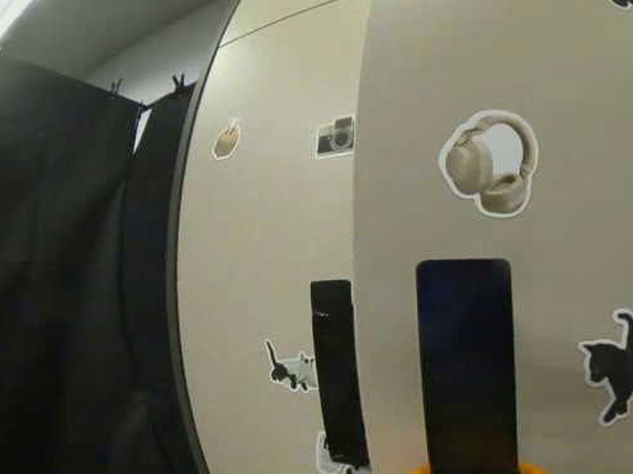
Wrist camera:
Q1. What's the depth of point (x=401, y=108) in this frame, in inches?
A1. approx. 6 inches

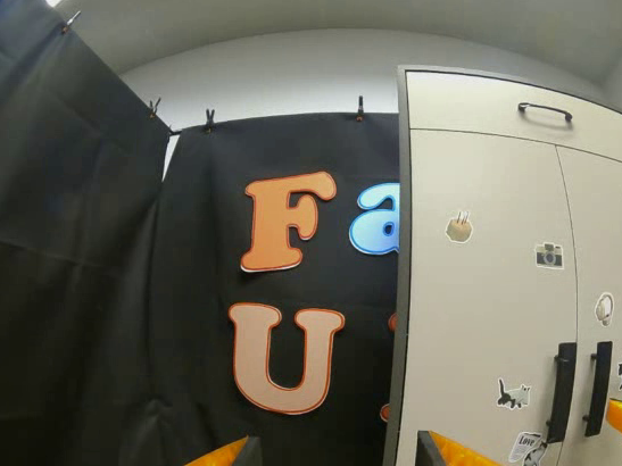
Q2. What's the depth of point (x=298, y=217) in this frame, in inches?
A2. approx. 45 inches

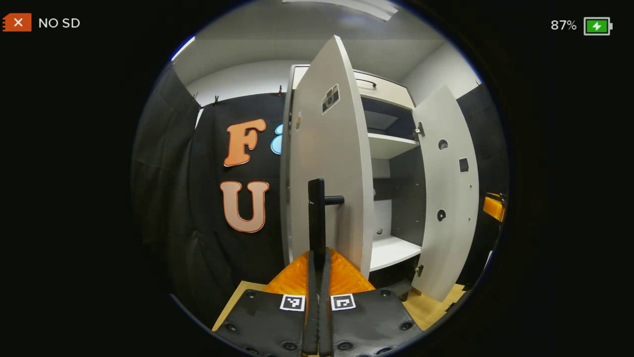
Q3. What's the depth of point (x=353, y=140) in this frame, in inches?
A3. approx. 5 inches

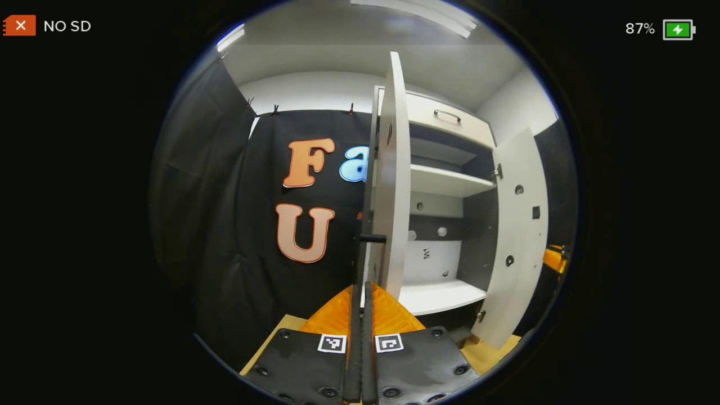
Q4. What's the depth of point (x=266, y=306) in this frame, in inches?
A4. approx. 33 inches

